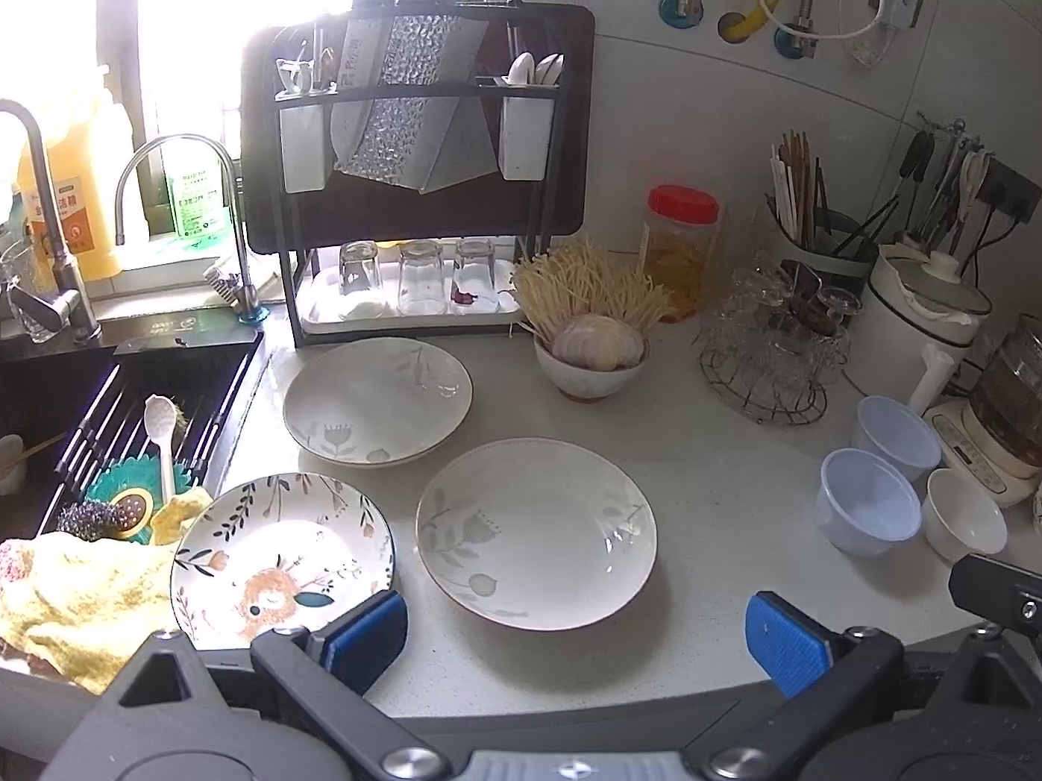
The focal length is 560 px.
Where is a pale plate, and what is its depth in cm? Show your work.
Location: (536, 531)
Edges: (415, 525), (657, 542)
Span in the image = sqrt((657 - 415)^2 + (542 - 525)^2) = 243 px
True span ≈ 18.6 cm
Distance = focal length * true span / span in the image = 560 * 18.6 / 243 = 42.9 cm
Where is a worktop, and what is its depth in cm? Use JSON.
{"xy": [729, 477], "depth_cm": 54.6}
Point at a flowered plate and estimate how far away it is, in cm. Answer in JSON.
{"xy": [281, 556], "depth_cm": 40.1}
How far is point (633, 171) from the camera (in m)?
0.666
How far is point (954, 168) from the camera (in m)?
0.578
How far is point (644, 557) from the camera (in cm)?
42.1
